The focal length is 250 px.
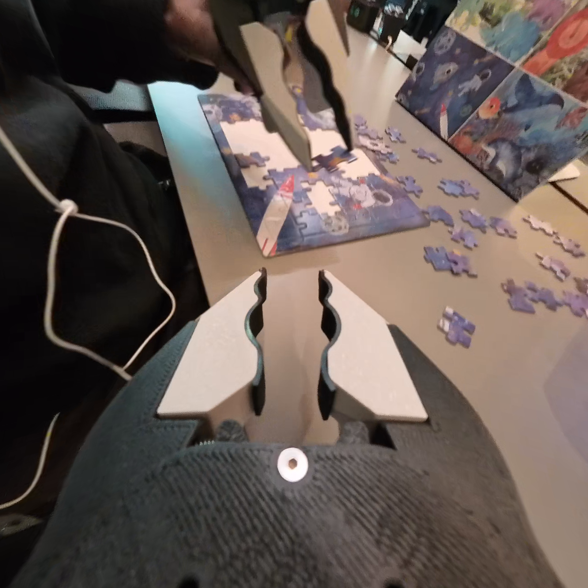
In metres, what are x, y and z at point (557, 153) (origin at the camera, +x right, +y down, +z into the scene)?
(0.355, -0.189, 0.333)

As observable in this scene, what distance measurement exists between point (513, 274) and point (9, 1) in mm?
517

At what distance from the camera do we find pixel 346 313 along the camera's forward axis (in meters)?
0.10

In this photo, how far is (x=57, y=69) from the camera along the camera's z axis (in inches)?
9.27

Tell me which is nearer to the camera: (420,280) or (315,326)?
(315,326)

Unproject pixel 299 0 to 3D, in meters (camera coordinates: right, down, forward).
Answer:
(0.004, -0.212, 0.178)

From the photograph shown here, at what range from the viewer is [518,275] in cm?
28.6

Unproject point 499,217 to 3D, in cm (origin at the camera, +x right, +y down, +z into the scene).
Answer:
(28.5, -10.6, 34.2)

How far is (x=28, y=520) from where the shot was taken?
17.8 cm

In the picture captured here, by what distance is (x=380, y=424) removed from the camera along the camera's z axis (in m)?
0.06

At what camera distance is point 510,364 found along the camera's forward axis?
22.2 cm

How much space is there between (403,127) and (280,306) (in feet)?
1.38

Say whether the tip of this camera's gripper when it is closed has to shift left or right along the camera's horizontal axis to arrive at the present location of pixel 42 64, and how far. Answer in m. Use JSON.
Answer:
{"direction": "left", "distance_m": 0.219}

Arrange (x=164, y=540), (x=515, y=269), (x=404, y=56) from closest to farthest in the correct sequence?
(x=164, y=540) → (x=515, y=269) → (x=404, y=56)

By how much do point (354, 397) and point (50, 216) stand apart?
0.654ft

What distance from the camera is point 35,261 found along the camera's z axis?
5.72 inches

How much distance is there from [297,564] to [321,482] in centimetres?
1.2

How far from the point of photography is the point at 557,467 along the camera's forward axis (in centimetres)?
18.3

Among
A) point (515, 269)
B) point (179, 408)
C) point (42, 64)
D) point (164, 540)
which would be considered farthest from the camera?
point (515, 269)

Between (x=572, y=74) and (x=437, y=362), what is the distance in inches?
16.84

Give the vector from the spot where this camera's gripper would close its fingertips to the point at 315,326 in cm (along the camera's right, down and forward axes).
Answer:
(1.8, 4.2, 5.3)

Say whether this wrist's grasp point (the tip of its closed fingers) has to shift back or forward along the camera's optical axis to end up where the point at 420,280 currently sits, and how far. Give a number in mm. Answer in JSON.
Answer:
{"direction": "forward", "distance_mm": 102}

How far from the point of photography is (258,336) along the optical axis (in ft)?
0.63

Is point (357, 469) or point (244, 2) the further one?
point (244, 2)

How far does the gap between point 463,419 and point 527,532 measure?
2.1cm

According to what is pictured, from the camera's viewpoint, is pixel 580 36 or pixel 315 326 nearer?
pixel 315 326

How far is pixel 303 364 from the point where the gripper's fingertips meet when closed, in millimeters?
77
